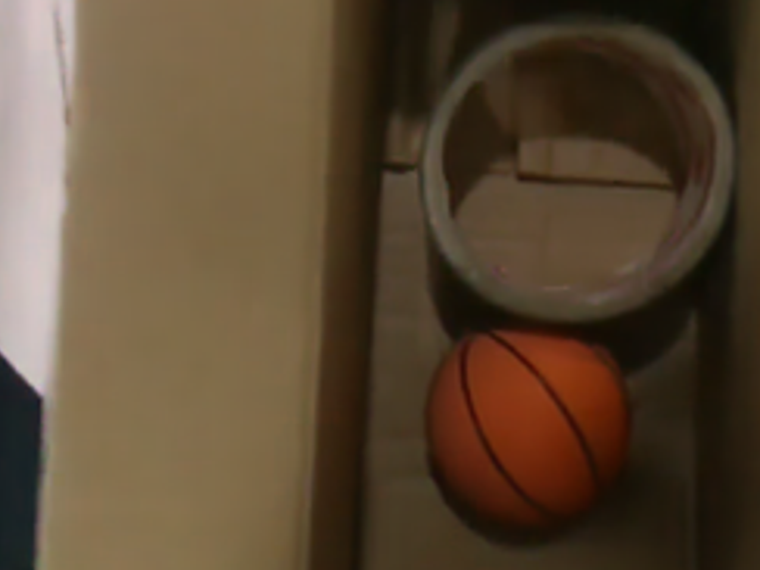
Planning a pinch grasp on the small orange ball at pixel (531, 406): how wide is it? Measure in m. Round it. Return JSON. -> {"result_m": 0.06}
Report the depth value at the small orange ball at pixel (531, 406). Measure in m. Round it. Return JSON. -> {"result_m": 0.39}
